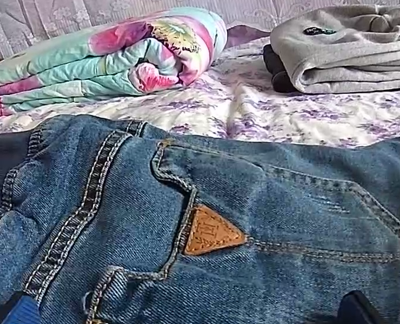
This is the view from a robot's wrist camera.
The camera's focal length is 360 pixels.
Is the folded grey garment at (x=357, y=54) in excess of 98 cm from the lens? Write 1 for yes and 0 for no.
0
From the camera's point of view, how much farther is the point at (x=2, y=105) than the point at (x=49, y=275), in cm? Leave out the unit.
45.8
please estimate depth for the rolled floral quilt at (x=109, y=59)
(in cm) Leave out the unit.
52.7
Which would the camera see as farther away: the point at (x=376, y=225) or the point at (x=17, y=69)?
point at (x=17, y=69)
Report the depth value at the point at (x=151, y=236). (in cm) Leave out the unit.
13.0
